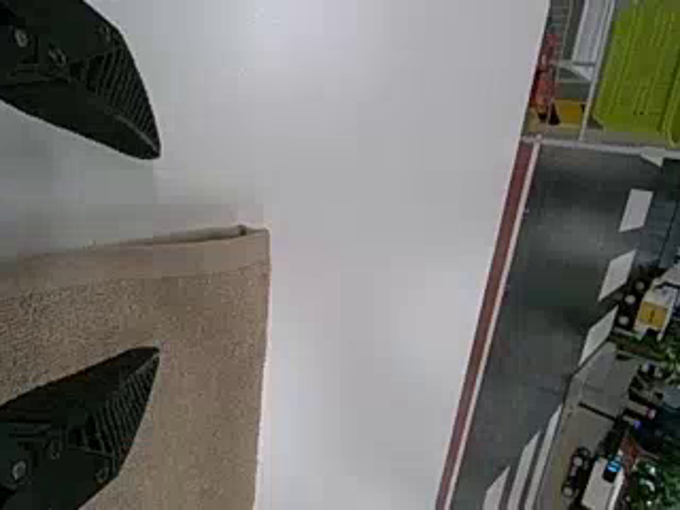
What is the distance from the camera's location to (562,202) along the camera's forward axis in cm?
363.6

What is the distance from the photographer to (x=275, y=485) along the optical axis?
1.281 ft

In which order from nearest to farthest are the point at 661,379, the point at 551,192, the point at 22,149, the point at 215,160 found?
the point at 22,149, the point at 215,160, the point at 551,192, the point at 661,379

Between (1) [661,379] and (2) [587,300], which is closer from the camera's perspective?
(2) [587,300]

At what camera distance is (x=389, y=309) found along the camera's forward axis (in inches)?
17.72

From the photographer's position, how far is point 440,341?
21.46 inches

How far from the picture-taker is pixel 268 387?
1.173 ft

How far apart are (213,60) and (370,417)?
37.0 centimetres

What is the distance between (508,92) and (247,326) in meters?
0.391

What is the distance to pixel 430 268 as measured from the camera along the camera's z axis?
0.484 m

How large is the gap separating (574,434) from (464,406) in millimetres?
5463

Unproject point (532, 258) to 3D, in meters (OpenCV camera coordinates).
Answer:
(1.435, 0.024, 3.458)

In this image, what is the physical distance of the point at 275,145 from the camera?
11.91 inches

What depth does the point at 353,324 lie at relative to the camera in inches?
16.31

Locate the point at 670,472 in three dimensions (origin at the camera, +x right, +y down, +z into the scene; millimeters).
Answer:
(7407, 4892, 10375)

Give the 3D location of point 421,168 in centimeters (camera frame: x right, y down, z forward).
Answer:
(7.5, -8.0, 42.7)

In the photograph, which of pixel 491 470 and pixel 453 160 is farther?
pixel 491 470

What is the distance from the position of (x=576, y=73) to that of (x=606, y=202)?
3775mm

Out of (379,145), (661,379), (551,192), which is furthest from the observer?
(661,379)

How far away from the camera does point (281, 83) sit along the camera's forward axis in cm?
29.4

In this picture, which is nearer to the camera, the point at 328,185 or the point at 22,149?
the point at 22,149

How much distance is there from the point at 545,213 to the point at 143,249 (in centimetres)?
355.0

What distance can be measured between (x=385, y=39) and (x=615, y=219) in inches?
243.26
